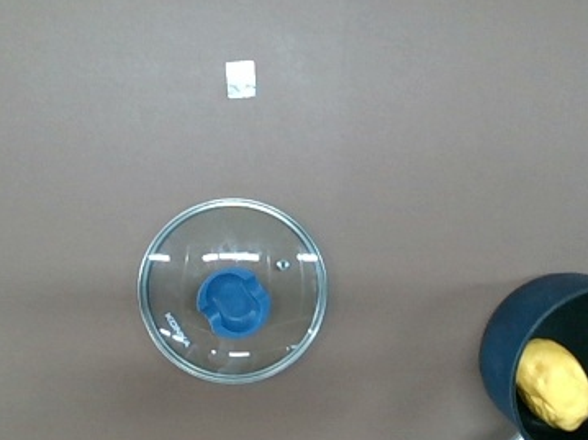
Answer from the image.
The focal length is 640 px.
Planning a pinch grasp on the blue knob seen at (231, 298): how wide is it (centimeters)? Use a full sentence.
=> The blue knob seen at (231, 298) has a width of 5.3 centimeters.
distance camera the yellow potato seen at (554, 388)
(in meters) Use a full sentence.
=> In this image, the depth of the yellow potato seen at (554, 388) is roughly 0.556 meters.
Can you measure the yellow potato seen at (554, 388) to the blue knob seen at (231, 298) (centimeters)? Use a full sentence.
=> The yellow potato seen at (554, 388) and the blue knob seen at (231, 298) sit about 29.6 centimeters from each other.
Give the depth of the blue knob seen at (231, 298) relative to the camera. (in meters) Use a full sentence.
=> In this image, the depth of the blue knob seen at (231, 298) is roughly 0.530 meters.
